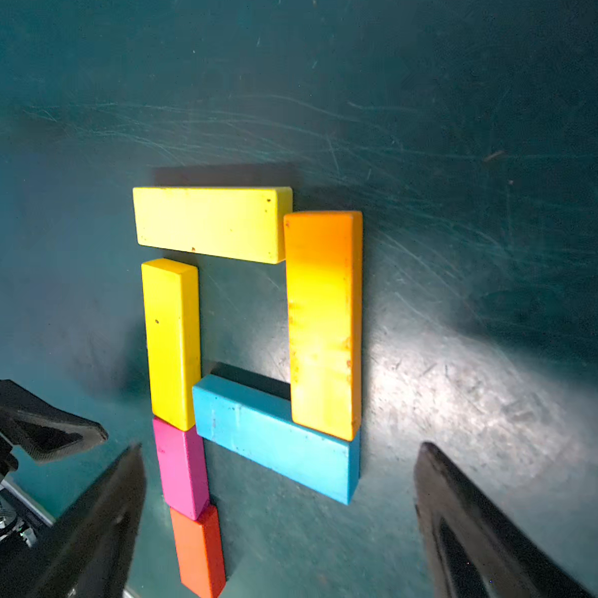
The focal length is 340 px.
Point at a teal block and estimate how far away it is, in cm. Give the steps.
Pixel: (243, 418)
Opposite edges: (192, 395), (358, 472)
Span in pixels = √((358 - 192)² + (472 - 395)²) = 183 px
True span ≈ 9.3 cm
Depth = focal length · true span / span in pixels = 340 · 9.3 / 183 = 17.3 cm
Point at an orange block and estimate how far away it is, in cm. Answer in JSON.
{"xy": [196, 533], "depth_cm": 21.7}
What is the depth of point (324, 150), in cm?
13.4
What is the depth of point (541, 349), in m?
0.111
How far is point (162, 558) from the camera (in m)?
0.278
